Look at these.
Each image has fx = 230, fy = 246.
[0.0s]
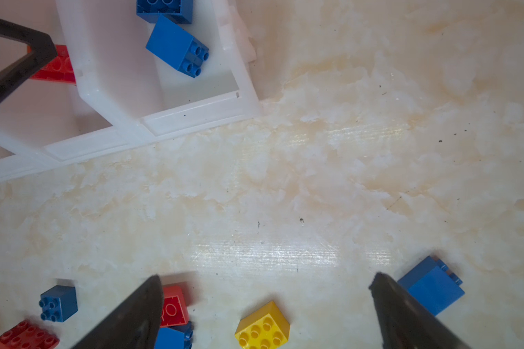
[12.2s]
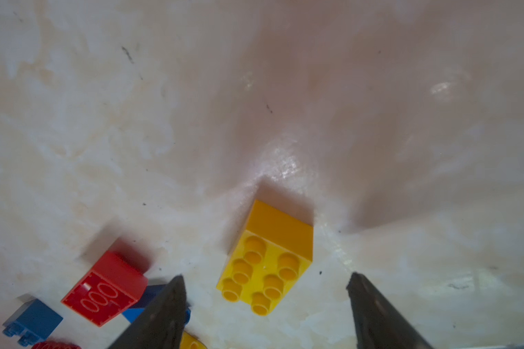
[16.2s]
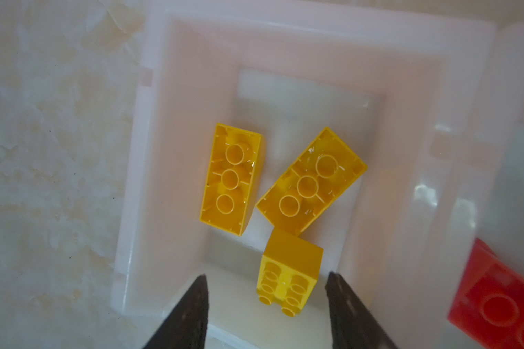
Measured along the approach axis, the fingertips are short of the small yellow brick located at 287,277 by 2.7 cm.
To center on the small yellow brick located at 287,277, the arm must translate right.
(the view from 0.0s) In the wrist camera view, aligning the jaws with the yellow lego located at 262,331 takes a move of 0.2 cm to the left and 16.5 cm down.
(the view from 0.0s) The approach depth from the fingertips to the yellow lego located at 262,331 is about 7.3 cm.
